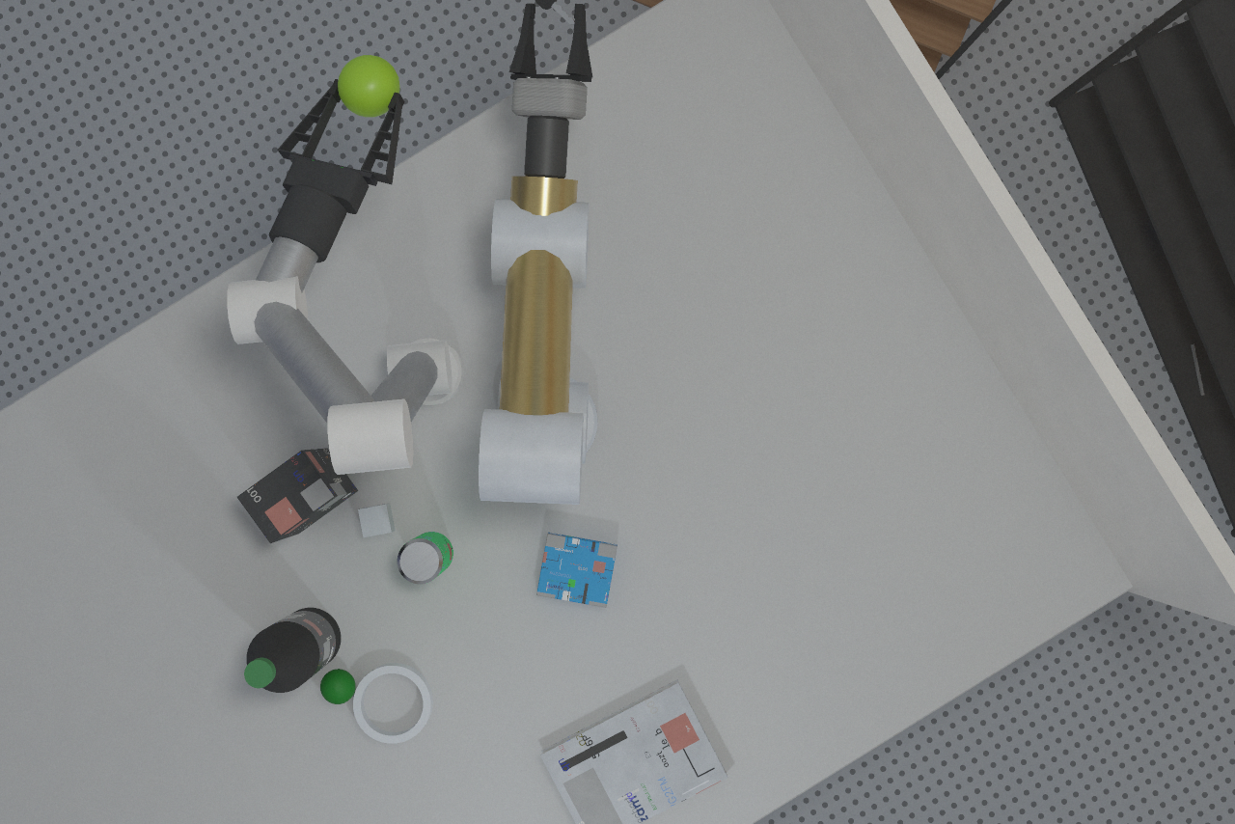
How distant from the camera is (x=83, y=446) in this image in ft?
6.839

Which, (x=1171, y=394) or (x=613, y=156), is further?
(x=1171, y=394)

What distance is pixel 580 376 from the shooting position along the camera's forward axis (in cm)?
208.5

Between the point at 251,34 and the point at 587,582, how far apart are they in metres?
1.212

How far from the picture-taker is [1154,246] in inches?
107.63

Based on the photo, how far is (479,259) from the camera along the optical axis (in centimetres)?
208.6

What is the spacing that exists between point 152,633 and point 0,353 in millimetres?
871

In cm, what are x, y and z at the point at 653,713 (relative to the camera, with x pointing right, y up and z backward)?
(4.4, -36.6, -205.3)

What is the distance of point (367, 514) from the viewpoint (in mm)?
2049

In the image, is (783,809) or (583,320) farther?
(783,809)

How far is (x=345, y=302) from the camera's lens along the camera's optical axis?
2.086 m

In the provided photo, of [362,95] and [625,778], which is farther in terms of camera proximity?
[625,778]

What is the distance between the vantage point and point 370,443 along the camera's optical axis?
1497 mm

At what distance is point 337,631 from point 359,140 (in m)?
0.990

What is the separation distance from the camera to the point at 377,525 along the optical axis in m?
2.049

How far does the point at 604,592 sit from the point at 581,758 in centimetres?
20.3

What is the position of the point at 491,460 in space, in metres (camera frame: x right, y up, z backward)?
(-0.124, -0.048, -1.669)

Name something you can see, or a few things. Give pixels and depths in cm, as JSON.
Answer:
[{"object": "ball", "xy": [338, 686], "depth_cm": 204.0}]
